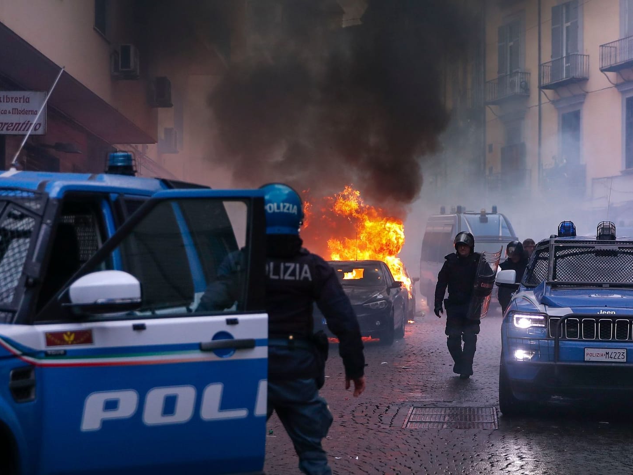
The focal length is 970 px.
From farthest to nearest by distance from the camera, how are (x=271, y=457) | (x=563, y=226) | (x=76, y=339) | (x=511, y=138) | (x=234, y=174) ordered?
1. (x=511, y=138)
2. (x=234, y=174)
3. (x=563, y=226)
4. (x=271, y=457)
5. (x=76, y=339)

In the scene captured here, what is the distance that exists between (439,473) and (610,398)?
2.92 m

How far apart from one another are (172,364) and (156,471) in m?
0.42

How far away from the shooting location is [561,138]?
135ft

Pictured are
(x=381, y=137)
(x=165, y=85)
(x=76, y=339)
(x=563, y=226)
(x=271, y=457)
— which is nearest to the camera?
(x=76, y=339)

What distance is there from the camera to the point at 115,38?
2088 centimetres

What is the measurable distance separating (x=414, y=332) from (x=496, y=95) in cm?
2806

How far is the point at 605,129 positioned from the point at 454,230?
17121 millimetres

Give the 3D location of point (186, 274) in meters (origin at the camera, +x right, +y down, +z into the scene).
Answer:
(-0.56, 0.16, 4.16)

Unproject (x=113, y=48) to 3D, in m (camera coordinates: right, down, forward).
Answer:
(-4.18, -3.88, 19.98)

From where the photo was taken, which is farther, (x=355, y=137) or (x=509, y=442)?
(x=355, y=137)

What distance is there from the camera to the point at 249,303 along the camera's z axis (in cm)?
404

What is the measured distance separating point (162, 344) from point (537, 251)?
6362 mm

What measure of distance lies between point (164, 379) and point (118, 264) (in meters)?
0.50

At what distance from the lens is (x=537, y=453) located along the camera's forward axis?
6.88 metres

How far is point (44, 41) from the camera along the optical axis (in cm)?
1556

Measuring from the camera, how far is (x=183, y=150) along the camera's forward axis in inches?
1245

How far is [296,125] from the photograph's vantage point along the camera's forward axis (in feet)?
93.1

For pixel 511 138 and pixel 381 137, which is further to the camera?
pixel 511 138

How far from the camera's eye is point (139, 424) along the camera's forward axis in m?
3.75

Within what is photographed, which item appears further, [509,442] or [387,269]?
[387,269]

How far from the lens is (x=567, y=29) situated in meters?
40.1

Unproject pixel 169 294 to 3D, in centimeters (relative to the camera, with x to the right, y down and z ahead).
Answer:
(-61, 24, 403)
